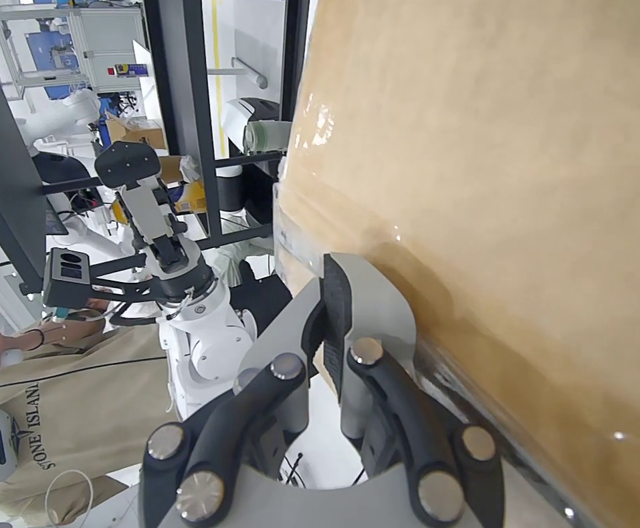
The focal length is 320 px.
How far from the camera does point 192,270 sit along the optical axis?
33.8 centimetres

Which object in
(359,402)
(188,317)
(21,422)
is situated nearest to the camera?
(359,402)

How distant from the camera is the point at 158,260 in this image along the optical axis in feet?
1.03

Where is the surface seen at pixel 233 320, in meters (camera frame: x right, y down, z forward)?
(-0.106, 0.073, 0.402)

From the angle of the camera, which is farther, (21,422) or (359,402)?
(21,422)

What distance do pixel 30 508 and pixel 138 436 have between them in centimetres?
31.3

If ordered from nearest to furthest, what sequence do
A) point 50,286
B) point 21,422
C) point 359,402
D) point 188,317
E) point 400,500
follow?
point 400,500 < point 359,402 < point 50,286 < point 188,317 < point 21,422

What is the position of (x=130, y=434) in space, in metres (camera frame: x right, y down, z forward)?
(-0.509, 0.461, 0.879)

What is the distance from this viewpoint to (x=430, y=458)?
0.06m

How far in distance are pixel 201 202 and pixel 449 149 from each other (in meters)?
0.61

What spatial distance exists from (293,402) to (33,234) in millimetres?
751

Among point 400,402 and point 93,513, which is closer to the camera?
point 400,402

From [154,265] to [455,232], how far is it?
0.989ft

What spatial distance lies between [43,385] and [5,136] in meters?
0.63

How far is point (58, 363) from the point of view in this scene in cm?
88.0

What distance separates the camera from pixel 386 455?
7.3 centimetres

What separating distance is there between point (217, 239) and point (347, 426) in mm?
655

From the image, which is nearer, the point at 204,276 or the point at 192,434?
the point at 192,434

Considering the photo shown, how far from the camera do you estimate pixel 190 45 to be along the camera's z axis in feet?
1.57

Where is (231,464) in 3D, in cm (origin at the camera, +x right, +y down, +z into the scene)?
(-1.7, 3.9, 6.3)

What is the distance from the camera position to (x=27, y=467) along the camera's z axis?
785 mm

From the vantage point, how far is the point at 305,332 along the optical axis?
0.10 meters

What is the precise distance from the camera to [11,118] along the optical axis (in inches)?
25.23
